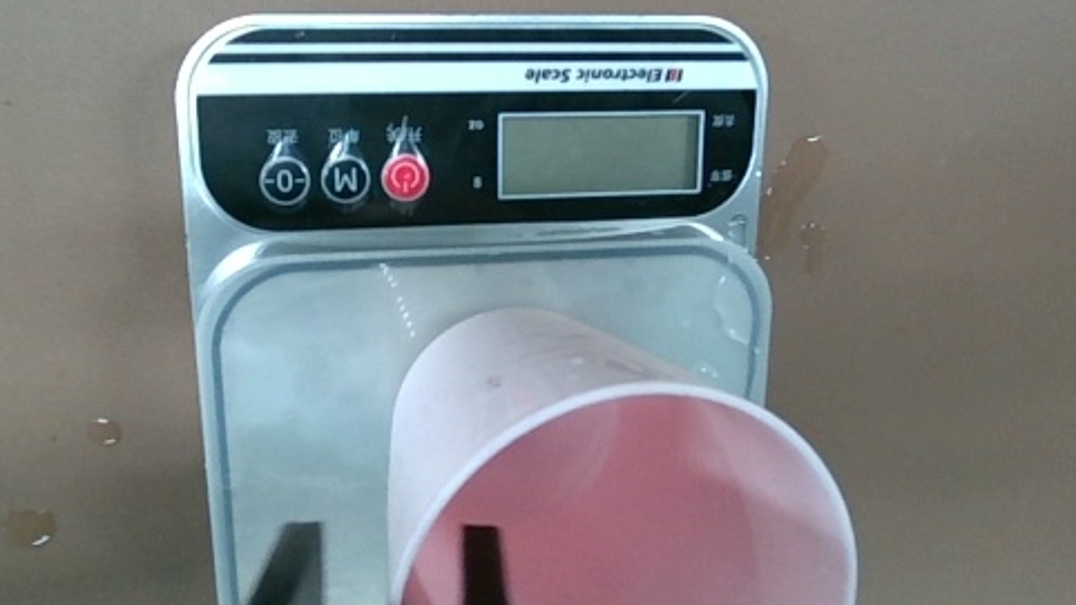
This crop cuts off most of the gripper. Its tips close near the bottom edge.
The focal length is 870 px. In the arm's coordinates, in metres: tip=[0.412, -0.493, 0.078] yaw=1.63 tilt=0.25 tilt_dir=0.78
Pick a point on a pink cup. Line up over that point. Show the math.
Pink cup: pixel (668, 514)
Going straight down, the gripper lands at: (390, 577)
Error right in the picture ~ 0.068 m
Error up in the picture ~ -0.010 m (measured in the arm's xy plane; from this camera angle, the point appears above the landing spot)
Picture right, in the arm's axes = (cos(yaw), sin(yaw)) = (cos(1.63), sin(1.63)) = (-0.059, 0.998)
Picture up, in the arm's axes = (-sin(yaw), cos(yaw)) = (-0.998, -0.059)
Move = error right * picture right + error up * picture up = 0.068 * (-0.059, 0.998) + (-0.010) * (-0.998, -0.059) = (0.006, 0.068) m
Goal = tip + move = (0.412, -0.493) + (0.006, 0.068) = (0.418, -0.425) m
Distance to move = sqrt(0.006**2 + 0.068**2) = 0.068 m
Lined up before the move (within 0.02 m)? 0.068 >= 0.02, so no
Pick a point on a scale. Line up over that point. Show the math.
Scale: pixel (405, 175)
Going straight down, the gripper lands at: (390, 577)
Error right in the picture ~ 0.013 m
Error up in the picture ~ 0.065 m
Picture right, in the arm's axes = (cos(yaw), sin(yaw)) = (cos(1.63), sin(1.63)) = (-0.059, 0.998)
Picture up, in the arm's axes = (-sin(yaw), cos(yaw)) = (-0.998, -0.059)
Move = error right * picture right + error up * picture up = 0.013 * (-0.059, 0.998) + 0.065 * (-0.998, -0.059) = (-0.066, 0.009) m
Goal = tip + move = (0.412, -0.493) + (-0.066, 0.009) = (0.346, -0.484) m
Distance to move = sqrt((-0.066)**2 + 0.009**2) = 0.067 m
Lined up before the move (within 0.02 m)? 0.067 >= 0.02, so no
